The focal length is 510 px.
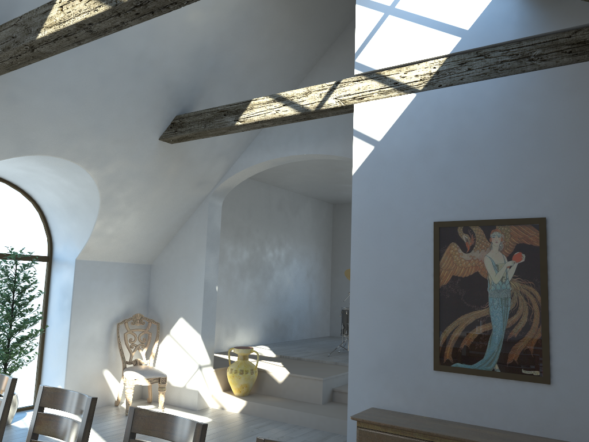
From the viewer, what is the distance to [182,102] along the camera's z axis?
5301mm

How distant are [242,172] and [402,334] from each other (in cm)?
345

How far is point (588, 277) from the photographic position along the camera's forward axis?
313 centimetres

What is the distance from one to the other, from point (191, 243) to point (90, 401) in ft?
14.1

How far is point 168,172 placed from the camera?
19.6 feet

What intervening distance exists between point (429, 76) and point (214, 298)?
4.11m

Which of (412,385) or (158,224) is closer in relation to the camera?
(412,385)

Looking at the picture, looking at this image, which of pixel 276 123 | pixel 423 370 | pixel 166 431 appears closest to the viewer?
pixel 166 431

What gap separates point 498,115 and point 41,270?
5534mm

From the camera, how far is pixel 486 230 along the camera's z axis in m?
3.49

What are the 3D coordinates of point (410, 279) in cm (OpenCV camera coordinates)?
(85, 43, 375)

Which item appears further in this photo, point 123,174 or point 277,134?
point 277,134

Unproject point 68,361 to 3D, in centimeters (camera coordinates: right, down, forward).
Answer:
(-268, 166, 605)

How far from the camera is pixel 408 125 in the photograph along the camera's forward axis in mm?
3908

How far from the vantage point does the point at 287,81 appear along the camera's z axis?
5.96 metres

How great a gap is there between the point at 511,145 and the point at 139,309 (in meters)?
5.28

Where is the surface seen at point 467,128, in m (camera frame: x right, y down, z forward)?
(1.24, -0.67, 3.66)

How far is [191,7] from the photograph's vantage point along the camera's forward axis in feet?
14.9

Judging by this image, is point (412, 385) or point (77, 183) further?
point (77, 183)

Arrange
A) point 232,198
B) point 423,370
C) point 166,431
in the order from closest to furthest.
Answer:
point 166,431 → point 423,370 → point 232,198

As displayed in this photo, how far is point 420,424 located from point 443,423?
17 cm

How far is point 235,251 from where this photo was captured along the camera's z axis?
342 inches

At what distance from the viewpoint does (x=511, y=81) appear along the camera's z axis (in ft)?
11.6
